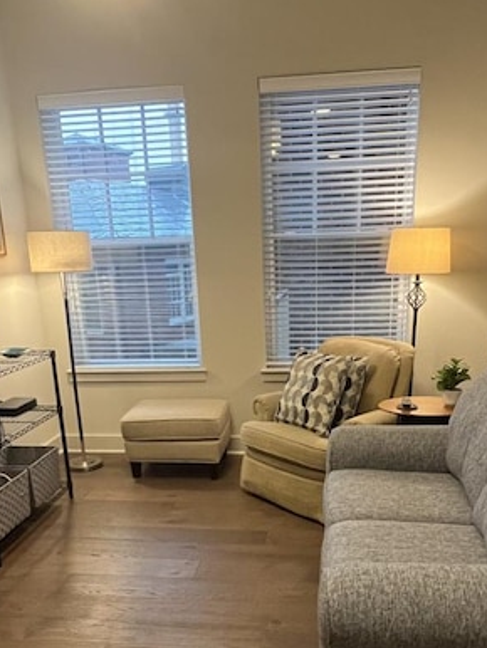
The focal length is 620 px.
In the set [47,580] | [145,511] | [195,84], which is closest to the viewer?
[47,580]

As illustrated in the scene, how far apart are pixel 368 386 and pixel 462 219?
1.23 m

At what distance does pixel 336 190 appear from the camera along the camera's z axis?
4.13 metres

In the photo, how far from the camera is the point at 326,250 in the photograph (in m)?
4.17

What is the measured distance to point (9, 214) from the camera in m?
4.19

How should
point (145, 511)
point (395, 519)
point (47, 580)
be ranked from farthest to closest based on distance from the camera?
point (145, 511), point (47, 580), point (395, 519)

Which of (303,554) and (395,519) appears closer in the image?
(395,519)

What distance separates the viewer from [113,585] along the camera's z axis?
2.58 metres

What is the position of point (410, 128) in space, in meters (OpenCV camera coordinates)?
(0.99, -1.09, 4.02)

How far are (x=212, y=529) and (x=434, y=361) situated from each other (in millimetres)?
1872

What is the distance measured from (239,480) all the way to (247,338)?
969 mm

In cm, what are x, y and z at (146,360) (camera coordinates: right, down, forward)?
(-68, 29, 442)

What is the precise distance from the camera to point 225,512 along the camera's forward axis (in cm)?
332

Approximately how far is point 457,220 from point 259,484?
6.53 ft

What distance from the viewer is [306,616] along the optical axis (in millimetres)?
2291

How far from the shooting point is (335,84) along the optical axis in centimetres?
401

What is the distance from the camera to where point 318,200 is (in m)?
4.16

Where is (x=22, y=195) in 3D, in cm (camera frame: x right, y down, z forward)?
(-144, -78, 438)

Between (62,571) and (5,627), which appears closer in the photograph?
(5,627)

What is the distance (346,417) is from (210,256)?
4.79 ft

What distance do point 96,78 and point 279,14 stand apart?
3.75ft

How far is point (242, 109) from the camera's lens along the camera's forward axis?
4.09 meters

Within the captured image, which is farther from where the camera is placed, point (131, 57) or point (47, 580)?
point (131, 57)
